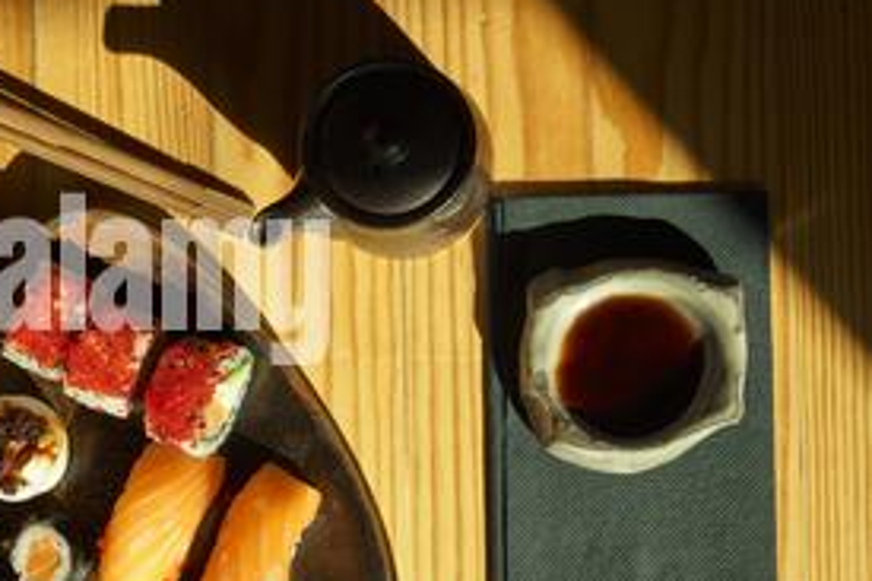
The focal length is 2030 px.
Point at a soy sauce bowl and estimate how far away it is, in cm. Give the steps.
Location: (632, 363)
Opposite edges: (521, 392), (746, 334)
Size in pixels = sqrt((746 - 521)**2 + (392 - 334)**2) = 232 px
Real size ~ 8.9 cm
Depth = focal length * real size / size in pixels = 2030 * 8.9 / 232 = 77.9 cm
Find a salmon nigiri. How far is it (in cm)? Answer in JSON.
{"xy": [255, 566], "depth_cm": 80.0}
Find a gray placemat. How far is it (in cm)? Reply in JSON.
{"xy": [632, 547], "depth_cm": 80.9}
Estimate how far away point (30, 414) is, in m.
0.824
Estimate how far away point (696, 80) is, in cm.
81.8
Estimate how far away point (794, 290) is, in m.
0.812
